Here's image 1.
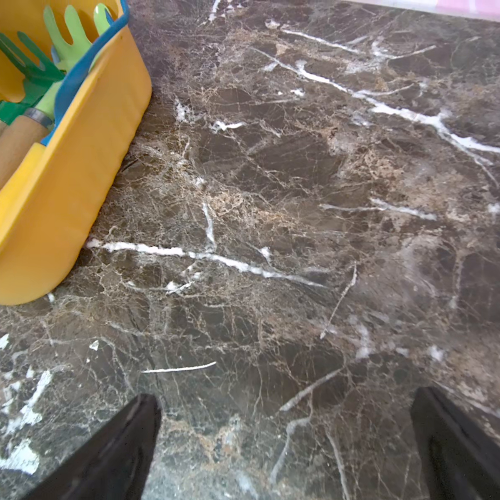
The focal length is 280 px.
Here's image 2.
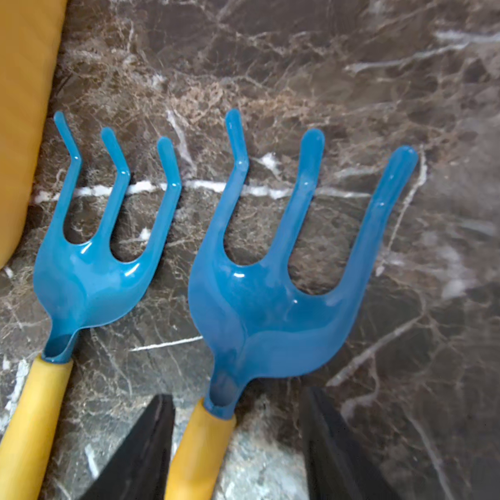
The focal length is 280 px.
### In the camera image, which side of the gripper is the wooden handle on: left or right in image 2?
left

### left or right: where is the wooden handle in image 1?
left

